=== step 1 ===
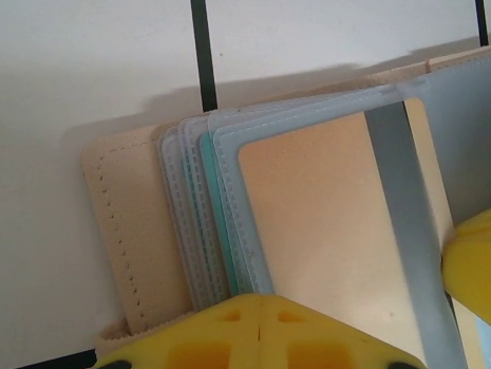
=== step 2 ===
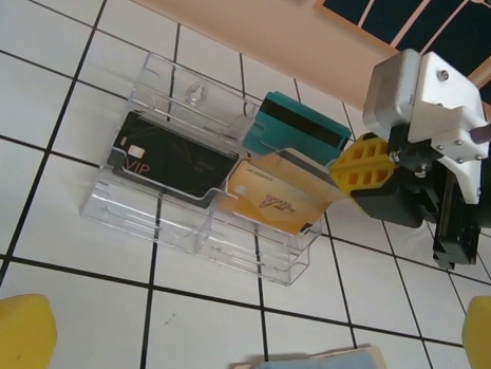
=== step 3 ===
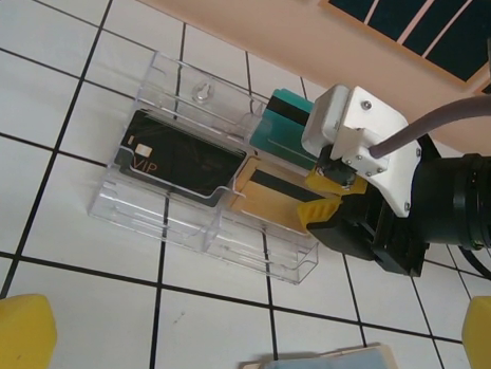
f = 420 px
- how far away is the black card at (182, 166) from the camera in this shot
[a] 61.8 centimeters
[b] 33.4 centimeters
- b
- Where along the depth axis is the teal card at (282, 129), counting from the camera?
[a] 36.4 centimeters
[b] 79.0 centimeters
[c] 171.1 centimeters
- a
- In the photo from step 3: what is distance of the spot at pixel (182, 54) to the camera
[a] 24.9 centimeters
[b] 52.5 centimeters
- b
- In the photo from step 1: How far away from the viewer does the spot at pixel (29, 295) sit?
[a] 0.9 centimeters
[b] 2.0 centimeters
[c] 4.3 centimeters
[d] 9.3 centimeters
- d
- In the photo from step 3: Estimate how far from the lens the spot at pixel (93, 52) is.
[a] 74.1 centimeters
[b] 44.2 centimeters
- b
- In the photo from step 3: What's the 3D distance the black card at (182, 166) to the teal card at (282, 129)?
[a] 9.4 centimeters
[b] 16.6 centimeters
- a
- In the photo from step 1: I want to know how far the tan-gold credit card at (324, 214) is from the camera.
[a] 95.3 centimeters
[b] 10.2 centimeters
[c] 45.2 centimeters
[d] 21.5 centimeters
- b
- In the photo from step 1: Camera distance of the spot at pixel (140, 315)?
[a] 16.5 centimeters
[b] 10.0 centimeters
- b
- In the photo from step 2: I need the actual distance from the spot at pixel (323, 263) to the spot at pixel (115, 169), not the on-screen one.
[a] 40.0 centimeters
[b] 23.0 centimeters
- b
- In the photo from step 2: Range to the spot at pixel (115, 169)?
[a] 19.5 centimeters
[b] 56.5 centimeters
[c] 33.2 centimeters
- c
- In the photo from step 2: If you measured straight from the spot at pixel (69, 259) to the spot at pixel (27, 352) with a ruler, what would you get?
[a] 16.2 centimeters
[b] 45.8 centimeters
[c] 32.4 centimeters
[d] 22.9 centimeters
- d
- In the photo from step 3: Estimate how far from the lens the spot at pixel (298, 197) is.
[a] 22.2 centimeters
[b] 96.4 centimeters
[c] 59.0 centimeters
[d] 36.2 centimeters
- d
